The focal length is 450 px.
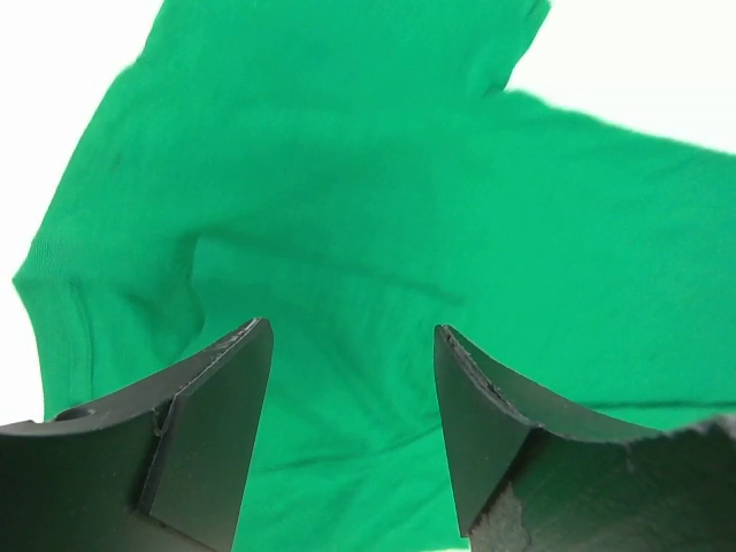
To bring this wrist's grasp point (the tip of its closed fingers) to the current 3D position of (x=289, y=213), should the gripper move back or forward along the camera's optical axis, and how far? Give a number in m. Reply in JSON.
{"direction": "forward", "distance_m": 0.098}

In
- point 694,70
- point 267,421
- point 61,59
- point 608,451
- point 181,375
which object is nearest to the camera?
point 608,451

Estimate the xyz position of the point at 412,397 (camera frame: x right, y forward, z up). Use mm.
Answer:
(30, 294, -75)

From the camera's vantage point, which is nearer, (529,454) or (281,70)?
(529,454)

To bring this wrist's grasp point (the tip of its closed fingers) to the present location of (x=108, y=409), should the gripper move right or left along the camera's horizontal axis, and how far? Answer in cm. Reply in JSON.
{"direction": "left", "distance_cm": 3.9}

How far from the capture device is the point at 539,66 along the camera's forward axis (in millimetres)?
276

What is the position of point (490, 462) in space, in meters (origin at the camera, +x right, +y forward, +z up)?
(0.022, 0.081, -0.033)

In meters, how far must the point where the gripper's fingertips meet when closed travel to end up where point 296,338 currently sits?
0.12

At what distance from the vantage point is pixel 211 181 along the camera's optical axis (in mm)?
231

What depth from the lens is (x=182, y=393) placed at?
85 mm

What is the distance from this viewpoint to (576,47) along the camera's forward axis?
0.28 metres

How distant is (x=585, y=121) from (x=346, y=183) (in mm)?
167

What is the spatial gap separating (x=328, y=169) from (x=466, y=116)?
0.09 metres

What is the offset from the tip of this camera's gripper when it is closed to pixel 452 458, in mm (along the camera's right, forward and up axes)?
(27, -34, -28)

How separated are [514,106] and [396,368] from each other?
0.584 ft

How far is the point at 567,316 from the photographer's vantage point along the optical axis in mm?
320

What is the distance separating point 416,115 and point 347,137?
0.04 metres

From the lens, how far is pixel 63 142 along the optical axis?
0.21 meters

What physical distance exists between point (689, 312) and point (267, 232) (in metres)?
0.33

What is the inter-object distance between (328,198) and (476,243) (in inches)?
3.93

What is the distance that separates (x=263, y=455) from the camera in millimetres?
268

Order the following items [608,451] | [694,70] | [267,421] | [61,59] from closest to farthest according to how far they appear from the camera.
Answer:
[608,451], [61,59], [267,421], [694,70]

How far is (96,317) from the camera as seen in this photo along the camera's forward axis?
0.23 m

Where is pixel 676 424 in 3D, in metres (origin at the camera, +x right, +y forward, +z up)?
(0.261, 0.375, -0.121)

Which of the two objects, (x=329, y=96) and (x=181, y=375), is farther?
(x=329, y=96)

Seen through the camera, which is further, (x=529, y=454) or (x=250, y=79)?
(x=250, y=79)

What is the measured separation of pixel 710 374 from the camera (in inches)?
14.85
